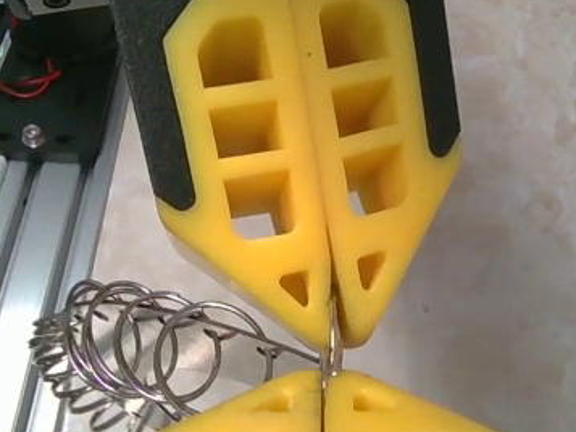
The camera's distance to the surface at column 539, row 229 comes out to 36.8 cm.
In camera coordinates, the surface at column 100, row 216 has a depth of 35.9 cm.
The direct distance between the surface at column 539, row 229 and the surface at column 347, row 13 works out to 30.4 cm.
